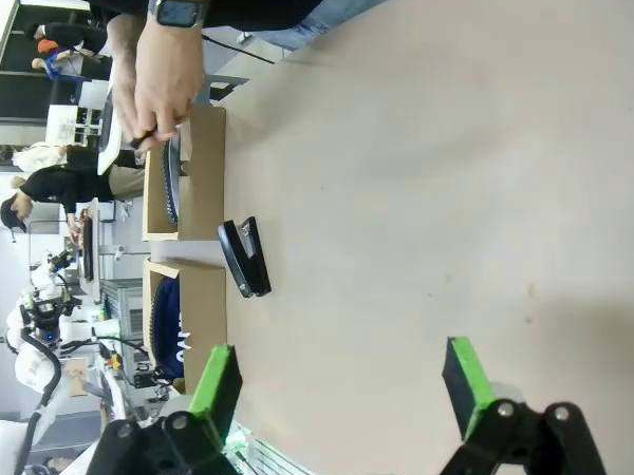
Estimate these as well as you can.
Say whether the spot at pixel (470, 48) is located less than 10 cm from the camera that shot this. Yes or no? no
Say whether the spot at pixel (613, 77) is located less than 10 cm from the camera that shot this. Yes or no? no
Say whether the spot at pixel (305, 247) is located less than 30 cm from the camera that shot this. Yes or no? no
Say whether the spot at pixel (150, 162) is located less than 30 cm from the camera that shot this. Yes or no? no
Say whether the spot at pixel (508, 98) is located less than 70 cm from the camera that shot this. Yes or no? yes
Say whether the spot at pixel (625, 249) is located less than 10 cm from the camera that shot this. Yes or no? no
